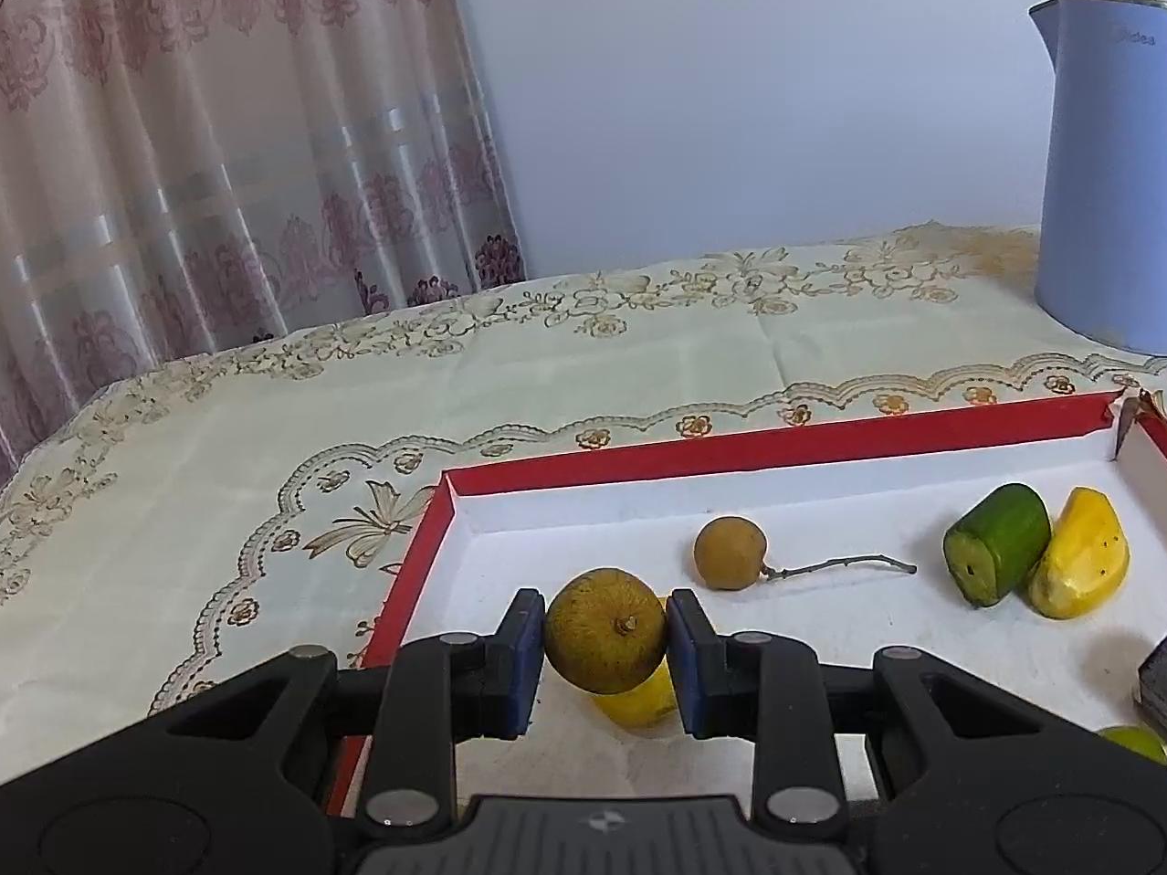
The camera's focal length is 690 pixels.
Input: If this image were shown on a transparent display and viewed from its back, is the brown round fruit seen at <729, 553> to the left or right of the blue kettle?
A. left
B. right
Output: B
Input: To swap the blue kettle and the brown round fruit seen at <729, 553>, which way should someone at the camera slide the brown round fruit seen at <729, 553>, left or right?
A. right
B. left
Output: A
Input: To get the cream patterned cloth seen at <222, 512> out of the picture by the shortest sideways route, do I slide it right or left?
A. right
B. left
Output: B
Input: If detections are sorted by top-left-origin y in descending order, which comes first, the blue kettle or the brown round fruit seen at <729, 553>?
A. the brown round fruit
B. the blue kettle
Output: A
